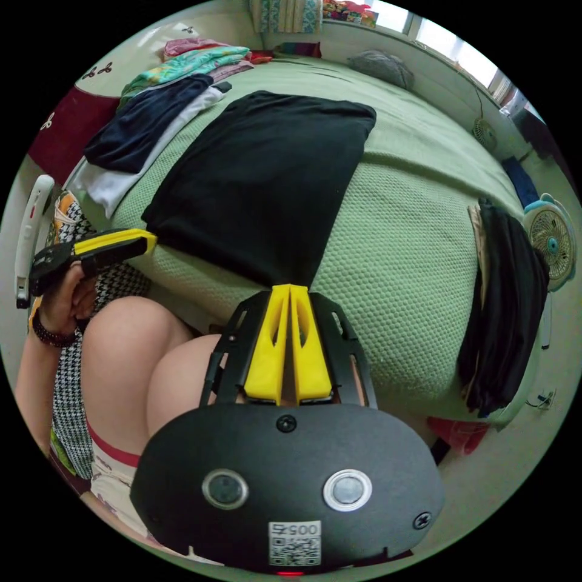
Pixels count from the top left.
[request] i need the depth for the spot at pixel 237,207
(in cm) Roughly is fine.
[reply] 17
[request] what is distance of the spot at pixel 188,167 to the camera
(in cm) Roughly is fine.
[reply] 18
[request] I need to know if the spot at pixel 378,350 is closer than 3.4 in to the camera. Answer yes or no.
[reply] No
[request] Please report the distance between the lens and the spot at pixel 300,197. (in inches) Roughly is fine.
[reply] 7
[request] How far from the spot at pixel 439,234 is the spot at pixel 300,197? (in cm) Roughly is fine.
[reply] 20
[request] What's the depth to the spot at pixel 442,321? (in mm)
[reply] 157
